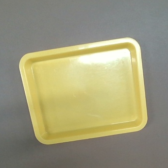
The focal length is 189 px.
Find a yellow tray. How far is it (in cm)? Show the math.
Pixel: (87, 96)
Endpoints: (26, 100), (144, 82)
Apparent span = √((144 - 26)² + (100 - 82)²) = 119 px
Physical span ≈ 33.4 cm
Distance from the camera = focal length × physical span / apparent span = 189 × 33.4 / 119 = 53.0 cm
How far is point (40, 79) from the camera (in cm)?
54.5
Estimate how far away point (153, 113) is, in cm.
56.8
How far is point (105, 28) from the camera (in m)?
0.52
